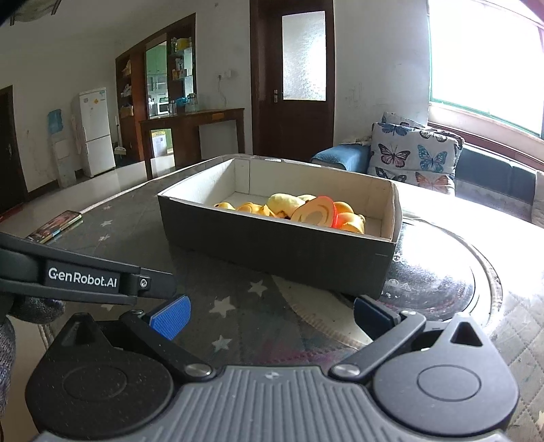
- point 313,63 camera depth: 81.7 inches
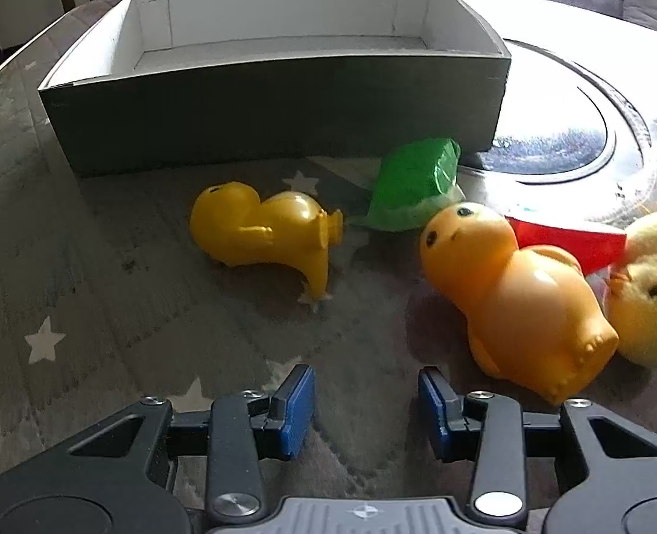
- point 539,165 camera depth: 10.8 inches
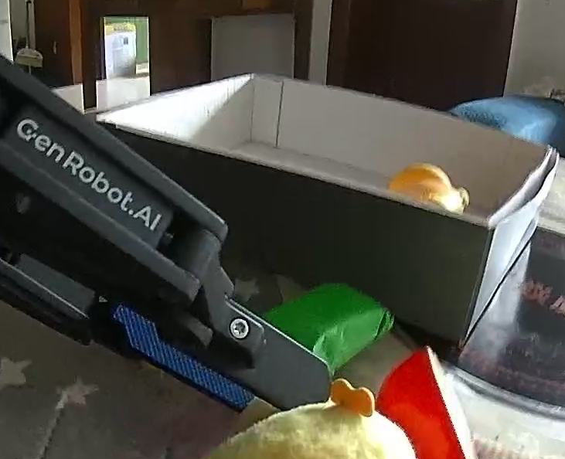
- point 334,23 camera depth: 100.6 inches
